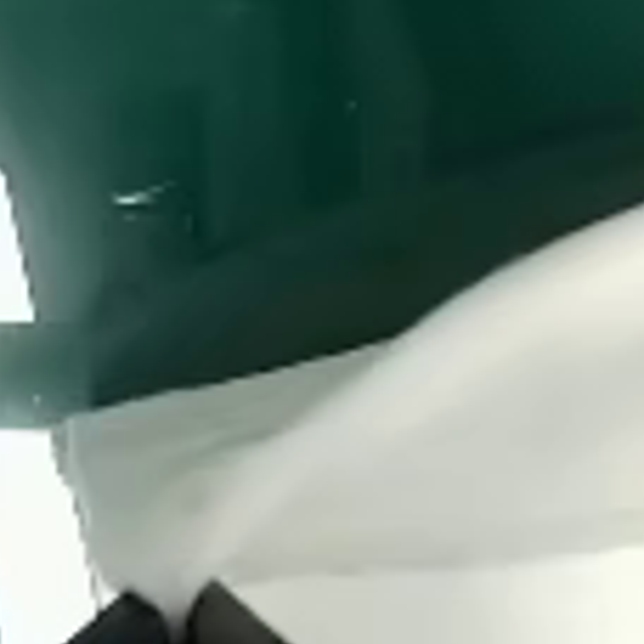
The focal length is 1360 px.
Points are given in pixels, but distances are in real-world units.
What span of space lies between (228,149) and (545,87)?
65mm

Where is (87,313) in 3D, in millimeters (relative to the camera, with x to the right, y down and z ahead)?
(-47, -2, 273)

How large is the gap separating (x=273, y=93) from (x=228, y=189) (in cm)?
2.1

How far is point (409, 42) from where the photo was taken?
0.277m

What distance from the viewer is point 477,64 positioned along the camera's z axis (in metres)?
0.279

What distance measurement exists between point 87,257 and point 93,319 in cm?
1.3

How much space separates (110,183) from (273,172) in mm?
33

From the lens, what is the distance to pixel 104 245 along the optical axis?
272 millimetres

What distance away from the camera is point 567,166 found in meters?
0.282

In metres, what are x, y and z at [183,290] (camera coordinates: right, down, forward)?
(-0.028, -0.006, 0.274)

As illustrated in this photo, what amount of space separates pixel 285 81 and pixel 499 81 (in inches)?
1.70

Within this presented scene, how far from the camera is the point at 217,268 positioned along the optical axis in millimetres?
275

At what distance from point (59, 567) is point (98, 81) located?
100 mm

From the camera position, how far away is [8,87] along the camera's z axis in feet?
0.883

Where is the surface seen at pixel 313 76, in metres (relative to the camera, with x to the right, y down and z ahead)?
(-0.002, -0.049, 0.275)

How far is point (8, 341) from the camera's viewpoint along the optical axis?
0.889 feet

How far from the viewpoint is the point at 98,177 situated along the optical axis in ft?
0.888

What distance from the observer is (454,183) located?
279 millimetres
